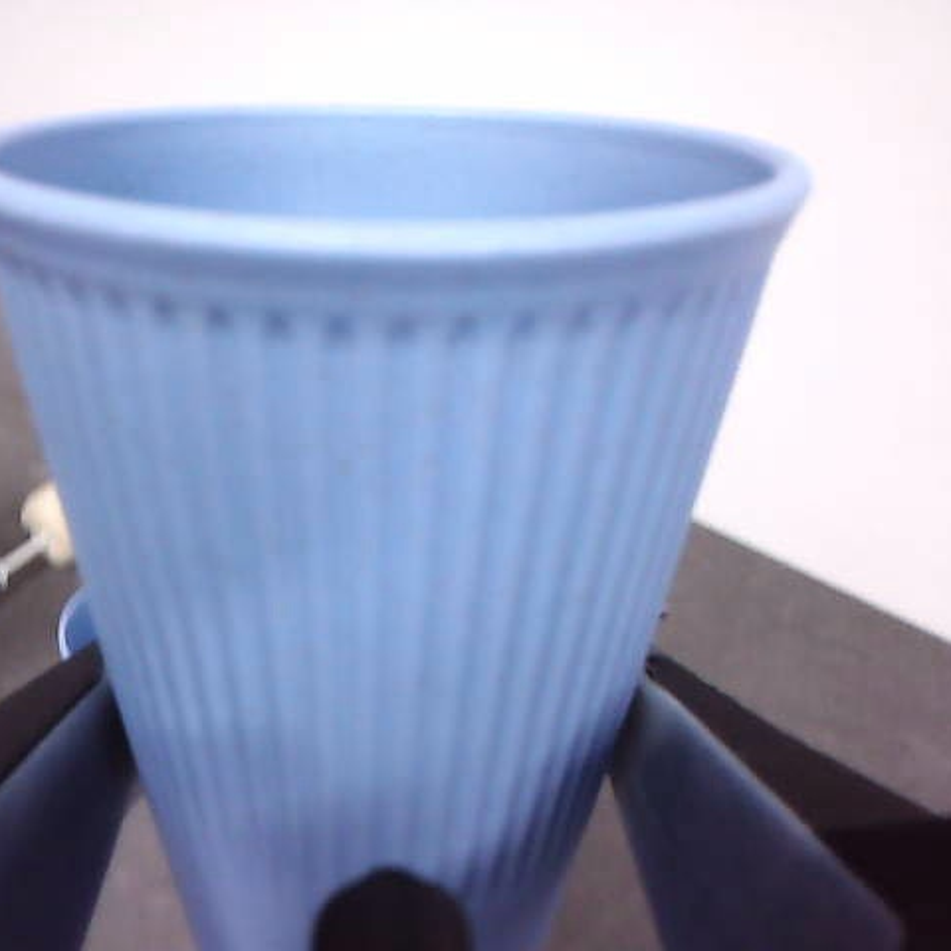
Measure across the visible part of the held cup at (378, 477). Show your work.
True size ≈ 8.9 cm
Edges: (378, 113), (378, 866)
Size in the image = 866 - 113 = 753 px
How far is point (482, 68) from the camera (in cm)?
73.5
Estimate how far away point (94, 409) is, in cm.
6.8
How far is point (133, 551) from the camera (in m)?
0.075
